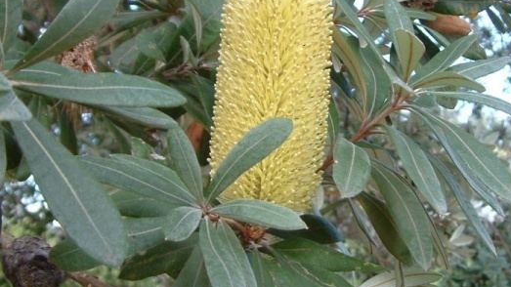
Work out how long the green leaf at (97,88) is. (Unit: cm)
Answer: approx. 8.7 centimetres
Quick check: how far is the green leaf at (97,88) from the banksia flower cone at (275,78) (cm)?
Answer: approx. 11.5 centimetres
